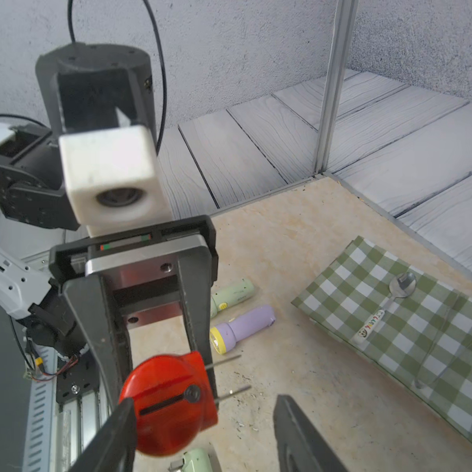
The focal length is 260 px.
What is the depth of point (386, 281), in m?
0.497
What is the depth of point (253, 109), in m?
0.653
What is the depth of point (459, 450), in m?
0.338
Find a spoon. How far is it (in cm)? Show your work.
Location: (403, 284)
Opposite edges: (353, 336), (414, 274)
Size in pixels = √((414 − 353)² + (336 − 274)²) = 87 px
True size ≈ 16.0 cm
Depth = focal length × true size / size in pixels = 260 × 16.0 / 87 = 47.8 cm
